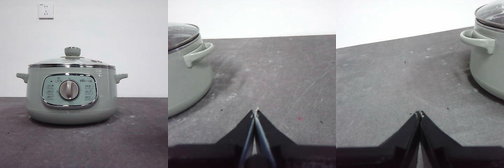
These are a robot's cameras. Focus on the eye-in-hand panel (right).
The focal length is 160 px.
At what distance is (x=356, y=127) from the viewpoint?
0.989 feet

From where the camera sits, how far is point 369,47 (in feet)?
2.261

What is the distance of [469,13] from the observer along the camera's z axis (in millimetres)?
739

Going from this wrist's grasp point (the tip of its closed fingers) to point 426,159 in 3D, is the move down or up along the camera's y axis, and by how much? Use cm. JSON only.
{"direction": "down", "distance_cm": 1.8}

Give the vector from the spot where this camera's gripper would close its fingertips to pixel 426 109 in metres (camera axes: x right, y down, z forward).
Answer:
(0.013, 0.024, 0.187)

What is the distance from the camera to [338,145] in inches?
10.72

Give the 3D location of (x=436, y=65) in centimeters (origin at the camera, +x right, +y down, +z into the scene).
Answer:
(4.8, -5.4, 47.0)

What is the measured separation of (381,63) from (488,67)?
0.354 meters

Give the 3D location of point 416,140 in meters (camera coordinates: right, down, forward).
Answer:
(-0.002, 0.039, 0.110)

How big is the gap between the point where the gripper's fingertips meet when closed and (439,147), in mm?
66

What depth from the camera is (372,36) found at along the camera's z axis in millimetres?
718

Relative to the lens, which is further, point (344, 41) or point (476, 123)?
point (344, 41)

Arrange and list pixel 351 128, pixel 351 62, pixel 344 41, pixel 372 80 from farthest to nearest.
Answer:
pixel 344 41, pixel 351 62, pixel 372 80, pixel 351 128

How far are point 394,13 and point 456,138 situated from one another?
604 millimetres

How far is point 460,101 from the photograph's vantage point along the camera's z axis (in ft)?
1.074

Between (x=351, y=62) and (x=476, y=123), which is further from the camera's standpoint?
(x=351, y=62)

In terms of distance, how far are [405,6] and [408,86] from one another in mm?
439

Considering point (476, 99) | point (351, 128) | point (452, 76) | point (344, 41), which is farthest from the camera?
point (344, 41)

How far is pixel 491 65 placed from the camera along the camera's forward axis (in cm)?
27.8

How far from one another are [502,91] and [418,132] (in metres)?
0.222

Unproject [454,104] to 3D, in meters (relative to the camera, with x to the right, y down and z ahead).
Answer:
(0.069, 0.041, 0.323)

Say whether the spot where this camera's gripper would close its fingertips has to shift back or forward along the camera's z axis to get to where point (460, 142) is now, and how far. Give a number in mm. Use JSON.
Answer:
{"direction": "forward", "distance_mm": 115}

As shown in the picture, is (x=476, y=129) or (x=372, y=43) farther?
(x=372, y=43)

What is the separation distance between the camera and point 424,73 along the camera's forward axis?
439 mm

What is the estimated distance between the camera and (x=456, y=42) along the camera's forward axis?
1.973 ft

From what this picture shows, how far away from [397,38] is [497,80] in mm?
560

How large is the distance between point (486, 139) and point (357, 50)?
0.612 meters
